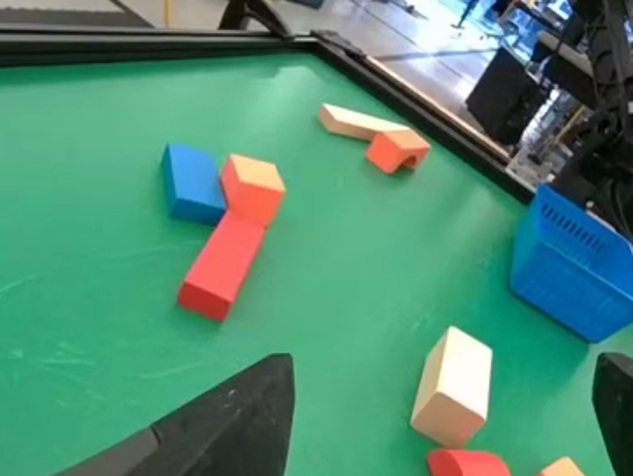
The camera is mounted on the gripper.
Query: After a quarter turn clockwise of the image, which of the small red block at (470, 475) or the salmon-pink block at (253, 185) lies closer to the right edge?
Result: the salmon-pink block
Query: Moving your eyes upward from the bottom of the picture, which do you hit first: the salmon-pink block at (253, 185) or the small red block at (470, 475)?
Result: the small red block
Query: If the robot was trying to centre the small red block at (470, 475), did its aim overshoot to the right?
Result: no
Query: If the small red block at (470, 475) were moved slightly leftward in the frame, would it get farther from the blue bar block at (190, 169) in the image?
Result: no
